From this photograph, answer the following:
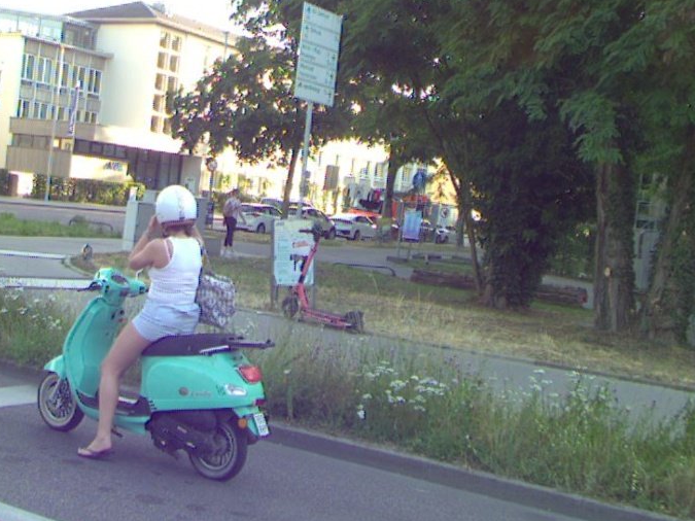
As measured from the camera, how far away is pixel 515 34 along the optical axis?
52.4 ft

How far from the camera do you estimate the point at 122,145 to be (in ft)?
210

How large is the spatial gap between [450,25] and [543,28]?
334 centimetres

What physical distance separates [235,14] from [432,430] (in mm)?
33871

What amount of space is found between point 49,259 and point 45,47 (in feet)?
191

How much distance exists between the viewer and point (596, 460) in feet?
24.5

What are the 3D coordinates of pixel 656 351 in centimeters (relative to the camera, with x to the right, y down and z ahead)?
(431, 124, 1589)

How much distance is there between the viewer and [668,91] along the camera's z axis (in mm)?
14215

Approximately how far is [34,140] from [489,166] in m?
48.9

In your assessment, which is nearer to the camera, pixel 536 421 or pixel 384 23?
pixel 536 421

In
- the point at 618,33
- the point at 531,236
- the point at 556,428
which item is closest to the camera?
the point at 556,428

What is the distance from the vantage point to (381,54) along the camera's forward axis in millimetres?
19997

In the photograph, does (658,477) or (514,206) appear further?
(514,206)

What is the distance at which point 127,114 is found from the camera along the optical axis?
253 ft

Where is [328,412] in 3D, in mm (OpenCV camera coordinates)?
(-175, 1138, 8110)

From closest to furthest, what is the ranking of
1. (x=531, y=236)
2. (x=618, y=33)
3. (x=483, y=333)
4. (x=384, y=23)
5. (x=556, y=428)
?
(x=556, y=428) < (x=483, y=333) < (x=618, y=33) < (x=384, y=23) < (x=531, y=236)

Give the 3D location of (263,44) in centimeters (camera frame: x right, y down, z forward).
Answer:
(-333, -807, 3928)

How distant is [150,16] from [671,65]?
68190 millimetres

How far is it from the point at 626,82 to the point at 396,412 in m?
8.86

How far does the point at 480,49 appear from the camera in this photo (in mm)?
17169

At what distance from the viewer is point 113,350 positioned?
6.33 metres

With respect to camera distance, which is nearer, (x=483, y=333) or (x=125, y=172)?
(x=483, y=333)

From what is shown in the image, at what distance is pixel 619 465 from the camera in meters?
7.38
